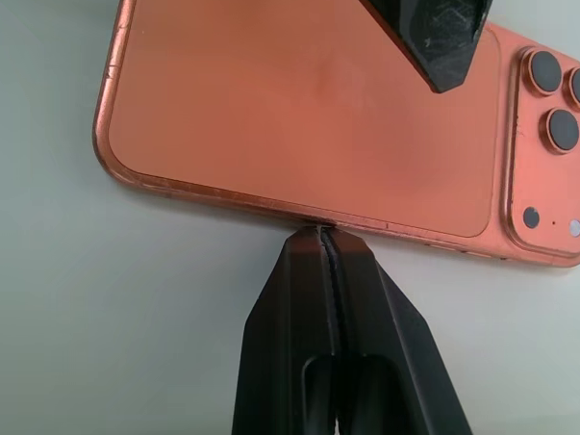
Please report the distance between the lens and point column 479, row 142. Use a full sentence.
In camera coordinates, point column 479, row 142 has a depth of 122 mm.
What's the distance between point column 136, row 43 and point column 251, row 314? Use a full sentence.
A string stretched from point column 136, row 43 to point column 251, row 314 would measure 66 mm.
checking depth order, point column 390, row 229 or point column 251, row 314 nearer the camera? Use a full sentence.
Of point column 390, row 229 and point column 251, row 314, the shallower in depth is point column 251, row 314.
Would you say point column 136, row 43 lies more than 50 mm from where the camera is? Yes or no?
Yes.
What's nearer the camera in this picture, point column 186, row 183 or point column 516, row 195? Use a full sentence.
Weighing point column 186, row 183 against point column 516, row 195 for camera distance, the nearer is point column 186, row 183.
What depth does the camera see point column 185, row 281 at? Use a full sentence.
The camera's distance to point column 185, row 281 comes out to 94 mm.
